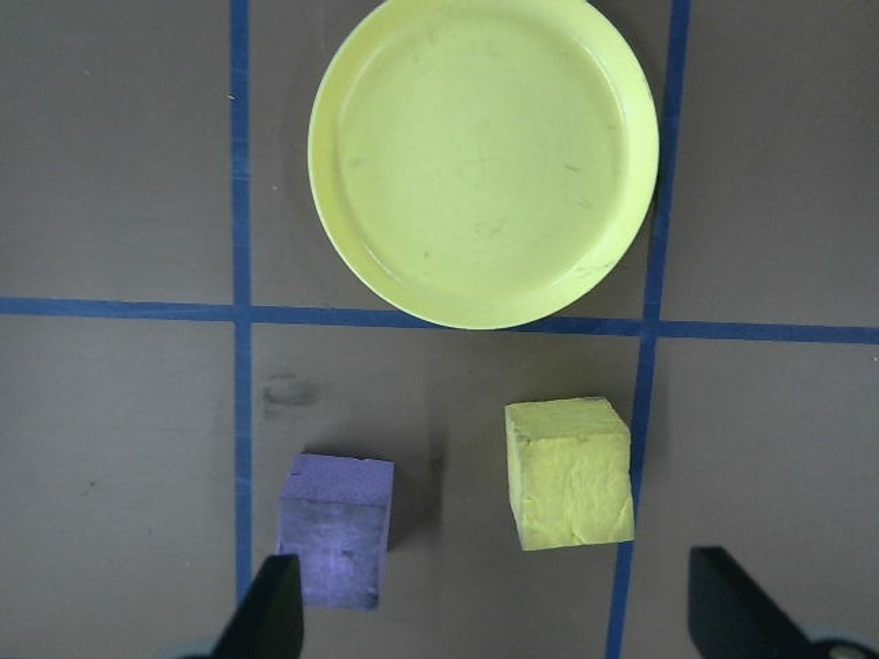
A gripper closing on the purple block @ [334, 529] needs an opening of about 5.8 cm.
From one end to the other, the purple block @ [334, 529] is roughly 8.3 cm.
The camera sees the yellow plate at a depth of 35.5 cm.
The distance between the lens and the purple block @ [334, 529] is 33.4 cm.
